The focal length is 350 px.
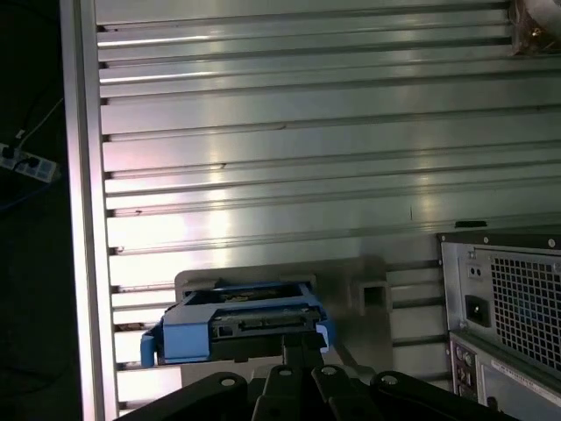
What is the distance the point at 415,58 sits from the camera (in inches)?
14.95

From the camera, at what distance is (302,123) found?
375 mm

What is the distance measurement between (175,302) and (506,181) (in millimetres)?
376

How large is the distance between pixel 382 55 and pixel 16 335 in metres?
1.39

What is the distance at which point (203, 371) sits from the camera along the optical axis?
0.35m

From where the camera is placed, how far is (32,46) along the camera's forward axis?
47.78 inches

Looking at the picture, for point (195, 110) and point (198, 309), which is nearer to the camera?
point (198, 309)

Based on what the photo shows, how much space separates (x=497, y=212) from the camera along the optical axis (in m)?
0.38

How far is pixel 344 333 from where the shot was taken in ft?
1.18

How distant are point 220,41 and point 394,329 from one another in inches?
14.19

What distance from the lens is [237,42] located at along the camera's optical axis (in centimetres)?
37.6

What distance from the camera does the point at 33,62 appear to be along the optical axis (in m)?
1.21

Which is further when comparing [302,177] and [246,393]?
[302,177]

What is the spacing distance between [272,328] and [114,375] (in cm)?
24.2

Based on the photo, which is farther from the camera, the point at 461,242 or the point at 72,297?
the point at 72,297

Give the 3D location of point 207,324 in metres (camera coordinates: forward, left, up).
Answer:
(0.206, 0.042, -0.065)

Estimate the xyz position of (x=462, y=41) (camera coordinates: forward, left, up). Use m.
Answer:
(0.382, -0.204, 0.192)
